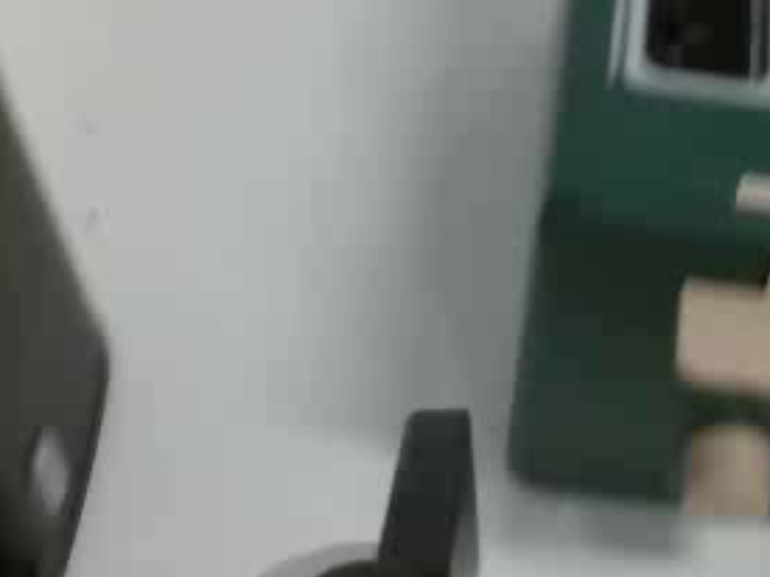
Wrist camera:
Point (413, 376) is 0.0 centimeters above the table.
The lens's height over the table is 49.9 centimeters.
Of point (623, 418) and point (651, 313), point (623, 418) is lower.
